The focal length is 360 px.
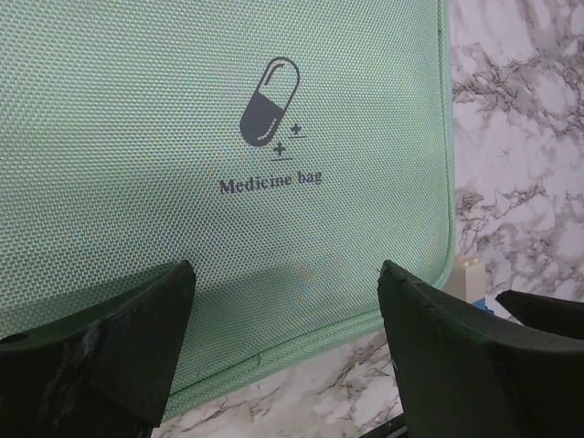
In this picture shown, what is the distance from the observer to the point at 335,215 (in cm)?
18.5

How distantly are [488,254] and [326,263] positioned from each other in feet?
1.031

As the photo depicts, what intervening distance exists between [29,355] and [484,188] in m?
0.433

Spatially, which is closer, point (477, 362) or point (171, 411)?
point (477, 362)

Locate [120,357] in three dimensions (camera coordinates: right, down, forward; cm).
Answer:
(-4.7, 3.8, 9.7)

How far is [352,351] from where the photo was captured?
1.041 feet

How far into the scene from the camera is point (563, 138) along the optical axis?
0.489m

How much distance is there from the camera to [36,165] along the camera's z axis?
0.119m

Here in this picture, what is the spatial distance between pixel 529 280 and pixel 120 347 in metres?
0.524

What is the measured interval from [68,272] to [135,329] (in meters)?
0.042

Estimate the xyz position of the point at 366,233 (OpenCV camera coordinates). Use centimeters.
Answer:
(4.1, 0.8, 19.6)

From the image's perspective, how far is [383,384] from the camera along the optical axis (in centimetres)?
34.1

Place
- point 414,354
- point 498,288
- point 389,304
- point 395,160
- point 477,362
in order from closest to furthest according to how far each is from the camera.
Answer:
point 477,362
point 414,354
point 389,304
point 395,160
point 498,288

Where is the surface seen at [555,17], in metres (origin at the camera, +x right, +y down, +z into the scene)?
(0.334, -0.255, 0.451)

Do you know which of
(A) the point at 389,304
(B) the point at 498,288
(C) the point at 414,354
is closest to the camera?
(C) the point at 414,354

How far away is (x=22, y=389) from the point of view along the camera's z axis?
0.063 metres

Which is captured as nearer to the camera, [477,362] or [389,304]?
[477,362]

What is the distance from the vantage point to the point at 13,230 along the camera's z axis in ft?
0.385

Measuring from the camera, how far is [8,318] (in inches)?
4.64

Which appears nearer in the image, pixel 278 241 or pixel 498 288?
pixel 278 241

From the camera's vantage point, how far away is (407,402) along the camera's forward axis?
111 millimetres

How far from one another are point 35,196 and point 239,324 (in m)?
0.096

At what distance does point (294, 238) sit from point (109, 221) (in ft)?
0.266
